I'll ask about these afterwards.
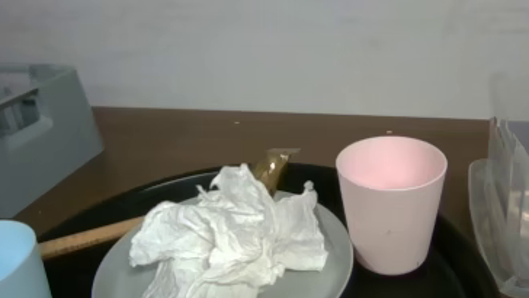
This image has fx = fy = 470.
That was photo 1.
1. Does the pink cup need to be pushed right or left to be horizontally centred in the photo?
Left.
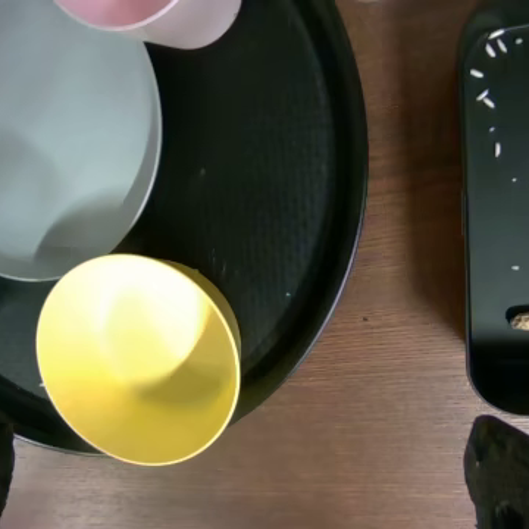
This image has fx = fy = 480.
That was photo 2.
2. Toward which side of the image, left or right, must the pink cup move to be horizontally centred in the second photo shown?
Right.
